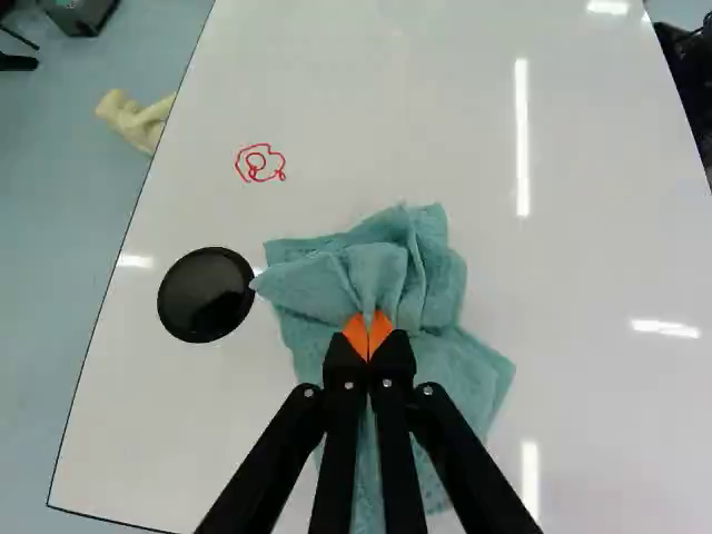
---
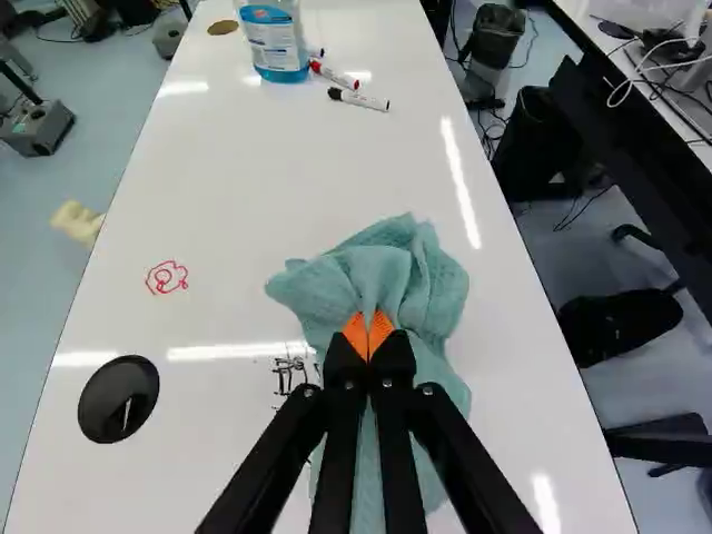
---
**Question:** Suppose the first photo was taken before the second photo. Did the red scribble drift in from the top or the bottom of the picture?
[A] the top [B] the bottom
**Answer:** [A] the top

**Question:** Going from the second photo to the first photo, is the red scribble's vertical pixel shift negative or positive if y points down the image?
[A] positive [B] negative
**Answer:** [B] negative

